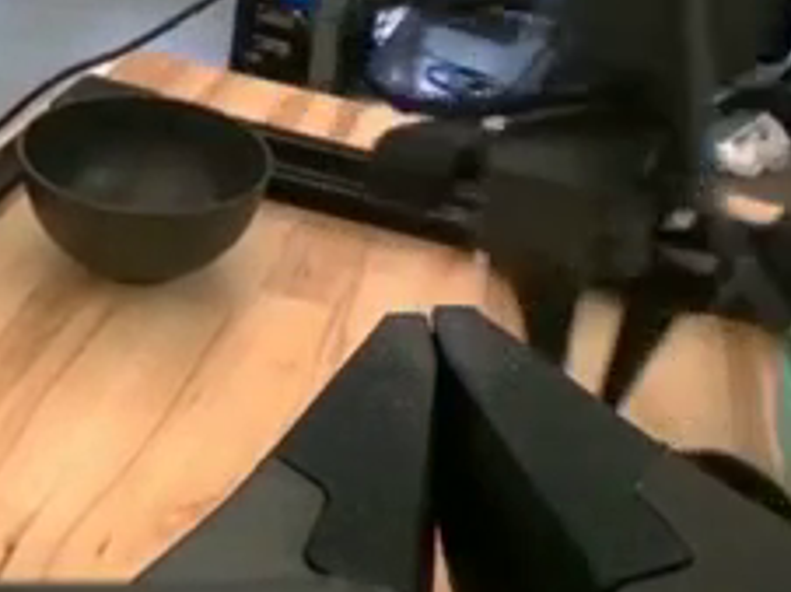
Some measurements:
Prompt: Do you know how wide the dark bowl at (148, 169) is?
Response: It's about 14.6 cm across.

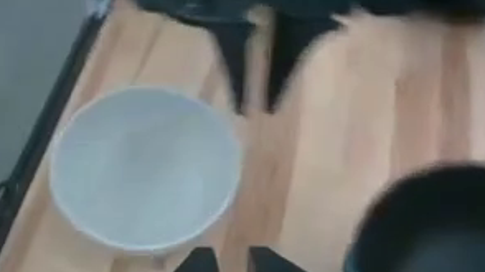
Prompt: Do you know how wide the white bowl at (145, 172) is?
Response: It's about 14.8 cm across.

